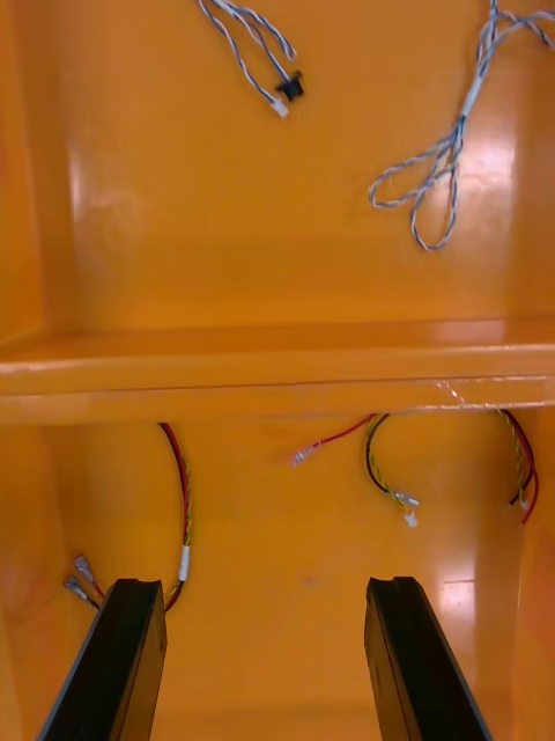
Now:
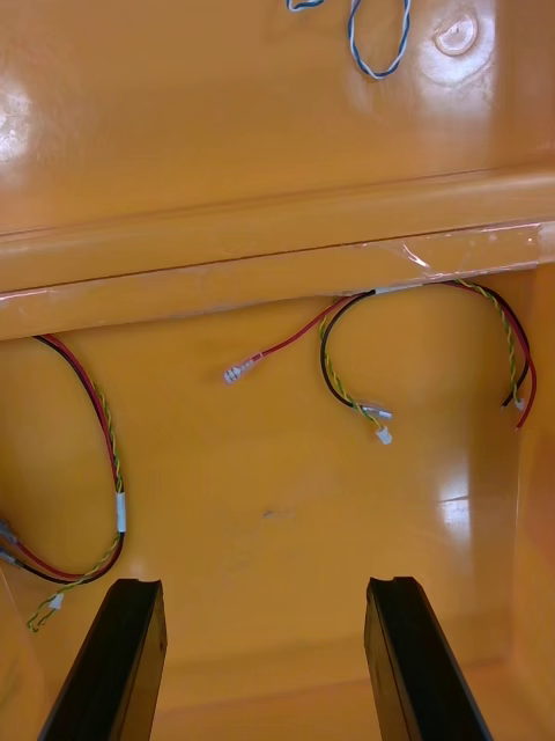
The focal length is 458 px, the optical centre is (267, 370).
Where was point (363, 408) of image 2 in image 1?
[396, 494]
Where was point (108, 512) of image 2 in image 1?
[173, 562]
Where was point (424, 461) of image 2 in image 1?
[442, 544]
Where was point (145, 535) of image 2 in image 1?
[200, 586]
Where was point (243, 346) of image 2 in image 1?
[305, 436]
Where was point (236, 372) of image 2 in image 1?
[300, 456]
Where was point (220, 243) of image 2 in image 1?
[319, 371]
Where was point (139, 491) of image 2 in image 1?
[202, 547]
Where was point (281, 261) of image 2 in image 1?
[360, 387]
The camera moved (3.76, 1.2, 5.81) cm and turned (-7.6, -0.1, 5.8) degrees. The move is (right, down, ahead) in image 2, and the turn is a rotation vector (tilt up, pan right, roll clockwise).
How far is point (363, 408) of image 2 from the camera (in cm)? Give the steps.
Same point in image 1: (396, 494)
Lens distortion: small
Corrected for the turn = (396, 494) rotated by (7.6, 0.1, -5.8) degrees = (402, 418)
Shift in x = 402 - 363 = 39 px
Pixels from centre = 402 - 267 = 135 px
Depth = (focal length * move right - pixels from centre * move ahead) / shift = (458 * 3.76 - 135 * 5.81) / 39 = (1722.08 - 784.35) / 39 = 937.73 / 39 = 24.0 cm
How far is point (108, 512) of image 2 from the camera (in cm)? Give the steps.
Same point in image 1: (173, 562)
Lens distortion: small
Corrected for the turn = (173, 562) rotated by (7.6, 0.1, -5.8) degrees = (194, 502)
Shift in x = 194 - 108 = 86 px
Pixels from centre = 194 - 267 = -73 px
Depth = (focal length * move right - pixels from centre * move ahead) / shift = (458 * 3.76 - (-73) * 5.81) / 86 = (1722.08 - (-424.13)) / 86 = 2146.21 / 86 = 25.0 cm
